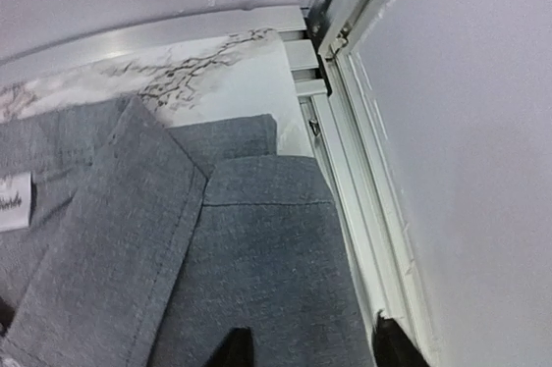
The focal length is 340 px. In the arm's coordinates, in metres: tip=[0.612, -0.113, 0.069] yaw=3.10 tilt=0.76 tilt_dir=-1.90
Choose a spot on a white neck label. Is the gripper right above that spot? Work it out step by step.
White neck label: at (12, 201)
Where the gripper would land: (290, 327)
Gap right in the image ≈ -0.113 m
Gap up in the image ≈ 0.040 m
Image right, in the arm's axes = (cos(yaw), sin(yaw)) = (cos(3.10), sin(3.10)) = (-0.999, 0.042)
Image up, in the arm's axes = (-sin(yaw), cos(yaw)) = (-0.042, -0.999)
Move = gap right × image right + gap up × image up = -0.113 × (-0.999, 0.042) + 0.040 × (-0.042, -0.999) = (0.111, -0.045) m
Target = tip + move = (0.612, -0.113) + (0.111, -0.045) = (0.723, -0.158) m
Distance to move = √(0.111² + (-0.045)²) = 0.120 m
Lined up (within 0.02 m)? 0.120 ≥ 0.02, so no
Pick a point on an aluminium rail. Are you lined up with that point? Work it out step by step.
Aluminium rail: at (344, 164)
Where the gripper would land: (290, 327)
Gap right in the image ≈ 0.037 m
Gap up in the image ≈ 0.077 m
Image right, in the arm's axes = (cos(yaw), sin(yaw)) = (cos(3.10), sin(3.10)) = (-0.999, 0.042)
Image up, in the arm's axes = (-sin(yaw), cos(yaw)) = (-0.042, -0.999)
Move = gap right × image right + gap up × image up = 0.037 × (-0.999, 0.042) + 0.077 × (-0.042, -0.999) = (-0.040, -0.075) m
Target = tip + move = (0.612, -0.113) + (-0.040, -0.075) = (0.572, -0.188) m
Distance to move = √((-0.040)² + (-0.075)²) = 0.085 m
Lined up (within 0.02 m)? 0.085 ≥ 0.02, so no
